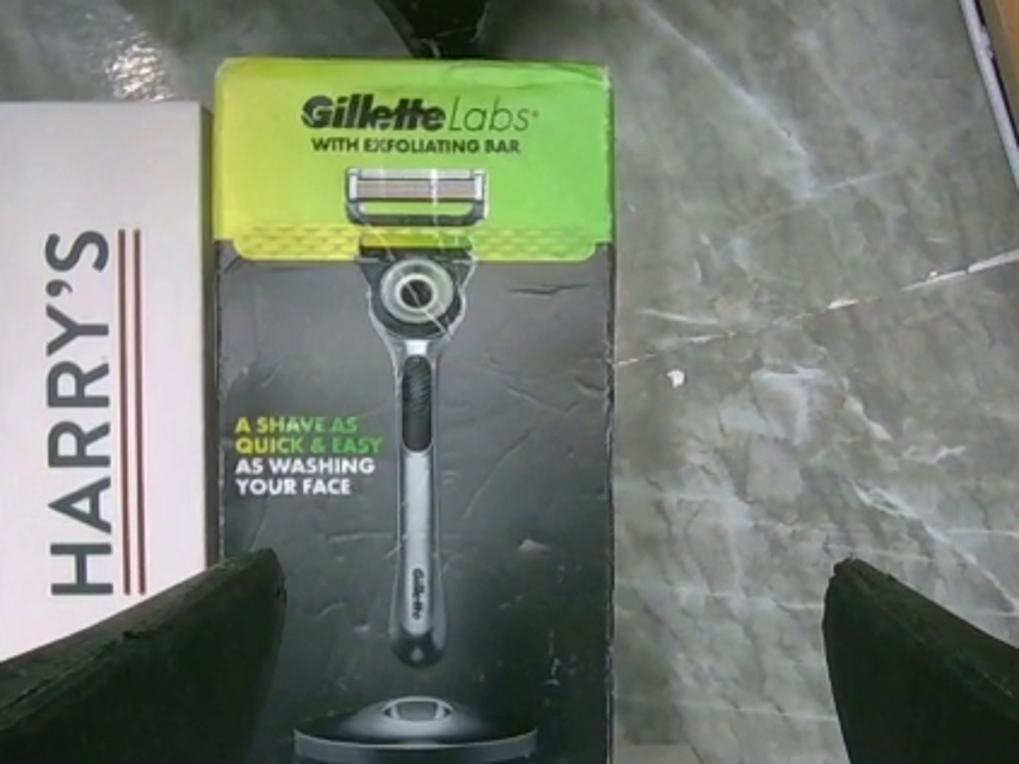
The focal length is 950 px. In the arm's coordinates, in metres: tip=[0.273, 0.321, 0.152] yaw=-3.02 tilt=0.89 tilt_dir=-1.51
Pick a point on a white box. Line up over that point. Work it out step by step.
White box: at (97, 278)
Spot straight below the gripper: (537, 538)
Error right in the picture ≈ -0.115 m
Error up in the picture ≈ 0.067 m
Picture right, in the arm's axes = (cos(yaw), sin(yaw)) = (cos(-3.02), sin(-3.02)) = (-0.993, -0.121)
Picture up, in the arm's axes = (-sin(yaw), cos(yaw)) = (0.121, -0.993)
Move = error right × picture right + error up × picture up = -0.115 × (-0.993, -0.121) + 0.067 × (0.121, -0.993) = (0.122, -0.053) m
New position = tip + move = (0.273, 0.321) + (0.122, -0.053) = (0.395, 0.268) m
Length of the move = √(0.122² + (-0.053)²) = 0.133 m
Lined up already (within 0.02 m)? 0.133 ≥ 0.02, so no
